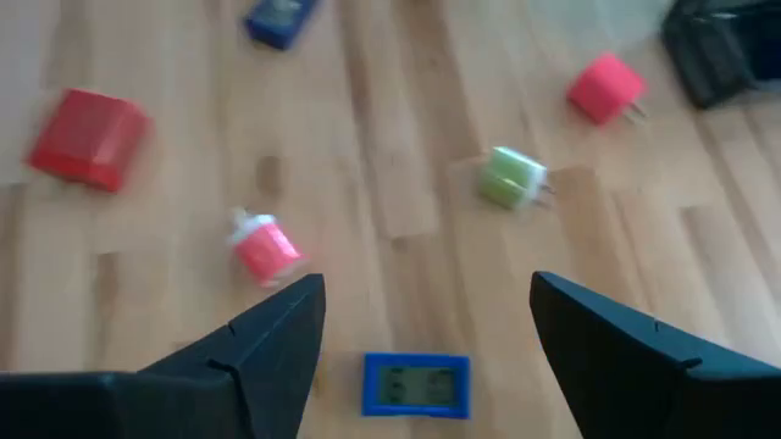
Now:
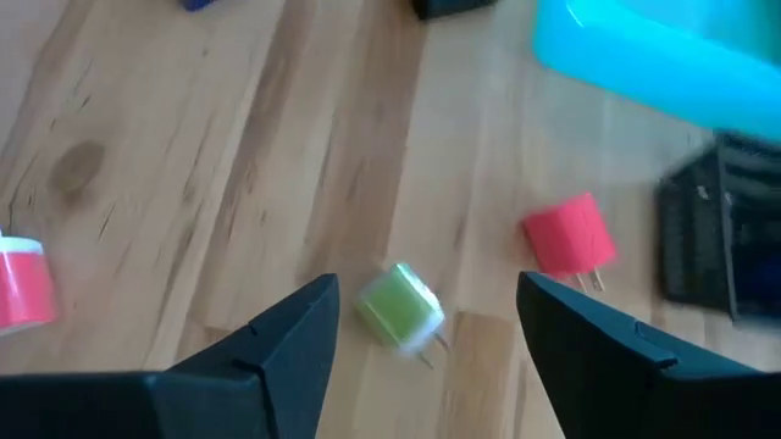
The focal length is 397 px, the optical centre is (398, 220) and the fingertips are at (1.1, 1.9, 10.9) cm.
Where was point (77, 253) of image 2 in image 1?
[292, 220]
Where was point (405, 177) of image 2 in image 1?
[470, 97]
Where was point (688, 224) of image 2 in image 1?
[697, 48]
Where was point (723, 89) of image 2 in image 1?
out of view
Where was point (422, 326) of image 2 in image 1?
[532, 181]
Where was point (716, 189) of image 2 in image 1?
[705, 7]
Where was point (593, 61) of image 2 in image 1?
out of view
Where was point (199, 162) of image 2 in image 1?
[336, 143]
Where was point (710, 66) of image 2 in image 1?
out of view
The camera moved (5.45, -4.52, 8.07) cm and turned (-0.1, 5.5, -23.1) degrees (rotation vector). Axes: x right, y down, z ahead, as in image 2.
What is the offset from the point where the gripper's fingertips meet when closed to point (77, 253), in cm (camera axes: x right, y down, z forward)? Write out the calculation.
Match in image 1: (292, 220)
Lens distortion: small
Without the rotation = (292, 220) rotated by (0.1, -5.5, 23.1) degrees = (260, 169)
Parallax in x = 260 - 77 = 183 px
Pixels from centre = 260 - 398 = -138 px
Depth = (focal length × move right - pixels from centre × move ahead) / parallax = (397 × 5.45 - (-138) × 8.07) / 183 = (2163.65 - (-1113.66)) / 183 = 3277.31 / 183 = 17.9 cm
Right of the camera ≈ -14.7 cm
Down from the camera ≈ 1.5 cm
From the fingertips = (right, down, depth) - fingertips = (-14.7, 1.5, 17.9) - (1.1, 1.9, 10.9) = (-15.8, -0.4, 7.0) cm
Is that point where the fingertips would close? no
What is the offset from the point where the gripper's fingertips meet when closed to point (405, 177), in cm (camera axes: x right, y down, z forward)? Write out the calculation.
Match in image 1: (470, 97)
Lens distortion: small
Without the rotation = (470, 97) rotated by (0.1, -5.5, 23.1) degrees = (474, 128)
Parallax in x = 474 - 405 = 69 px
Pixels from centre = 474 - 398 = 76 px
Depth = (focal length × move right - pixels from centre × move ahead) / parallax = (397 × 5.45 - 76 × 8.07) / 69 = (2163.65 - 613.32) / 69 = 1550.33 / 69 = 22.5 cm
Right of the camera = (x - centre x) × depth / focal length = (405 - 398) × 22.5 / 397 = 0.4 cm
Down from the camera = (y - centre y) × depth / focal length = (177 - 220) × 22.5 / 397 = -2.4 cm
From the fingertips = (right, down, depth) - fingertips = (0.4, -2.4, 22.5) - (1.1, 1.9, 10.9) = (-0.7, -4.3, 11.6) cm
Is that point where the fingertips would close? no
